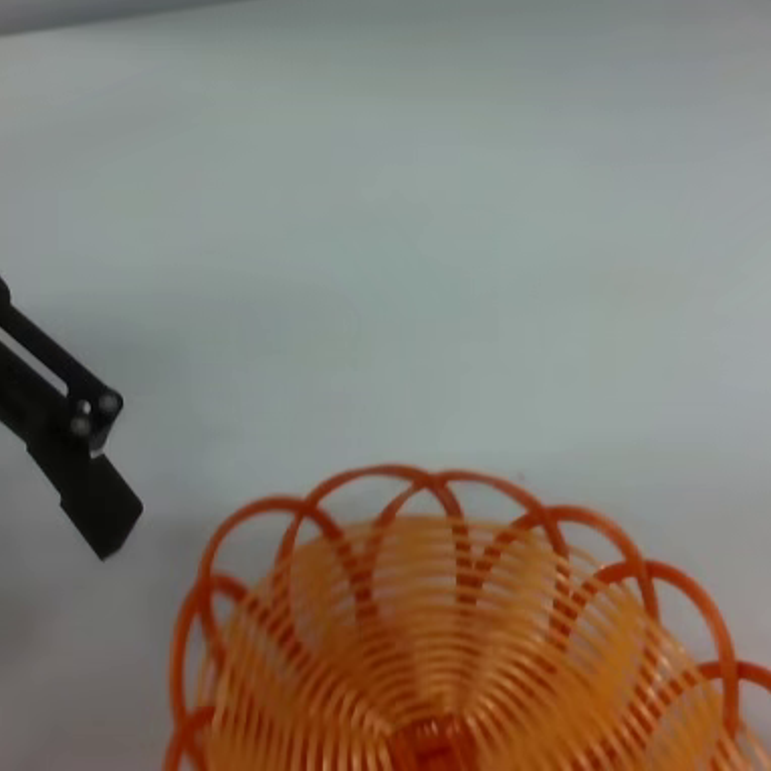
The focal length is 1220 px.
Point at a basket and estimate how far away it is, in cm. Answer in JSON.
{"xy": [291, 537], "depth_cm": 30.2}
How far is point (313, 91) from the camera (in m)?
0.592
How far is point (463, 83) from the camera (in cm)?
58.9
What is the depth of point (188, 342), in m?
0.431
